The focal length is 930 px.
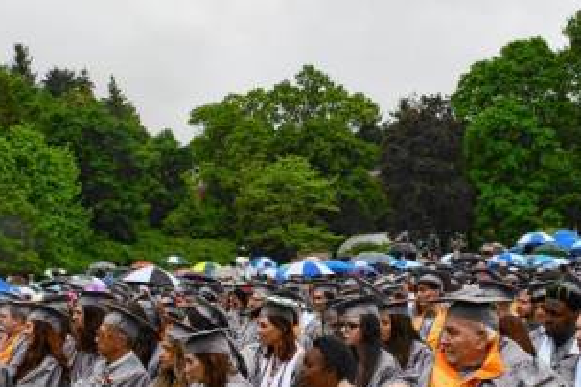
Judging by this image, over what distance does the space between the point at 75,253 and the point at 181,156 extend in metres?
26.1

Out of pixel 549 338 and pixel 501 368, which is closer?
pixel 501 368

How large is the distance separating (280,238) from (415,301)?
122ft

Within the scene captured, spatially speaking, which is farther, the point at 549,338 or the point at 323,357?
the point at 549,338

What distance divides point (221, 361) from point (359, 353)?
1.35 meters

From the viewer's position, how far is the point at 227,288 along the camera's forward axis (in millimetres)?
15963

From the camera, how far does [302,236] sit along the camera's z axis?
47.8 metres

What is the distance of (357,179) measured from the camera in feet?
182

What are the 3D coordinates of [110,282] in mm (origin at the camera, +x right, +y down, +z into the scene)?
(-3196, 1582, 16371)

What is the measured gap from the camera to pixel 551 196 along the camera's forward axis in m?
44.4

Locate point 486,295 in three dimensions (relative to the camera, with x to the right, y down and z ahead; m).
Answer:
(1.01, 0.53, 4.79)

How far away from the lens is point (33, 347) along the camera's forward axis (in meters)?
7.10

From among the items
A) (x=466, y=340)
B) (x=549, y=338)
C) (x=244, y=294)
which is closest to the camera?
(x=466, y=340)

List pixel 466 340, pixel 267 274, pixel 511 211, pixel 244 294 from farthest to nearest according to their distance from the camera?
pixel 511 211, pixel 267 274, pixel 244 294, pixel 466 340

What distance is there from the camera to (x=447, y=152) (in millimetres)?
49380

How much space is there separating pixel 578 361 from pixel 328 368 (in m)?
1.88

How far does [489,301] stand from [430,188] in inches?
1719

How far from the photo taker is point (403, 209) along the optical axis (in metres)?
48.5

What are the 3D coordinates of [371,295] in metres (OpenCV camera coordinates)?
(0.67, 0.85, 7.67)

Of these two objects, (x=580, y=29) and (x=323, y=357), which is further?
(x=580, y=29)

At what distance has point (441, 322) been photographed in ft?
16.0

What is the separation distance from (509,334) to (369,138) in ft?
202

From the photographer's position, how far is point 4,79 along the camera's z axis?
193 ft
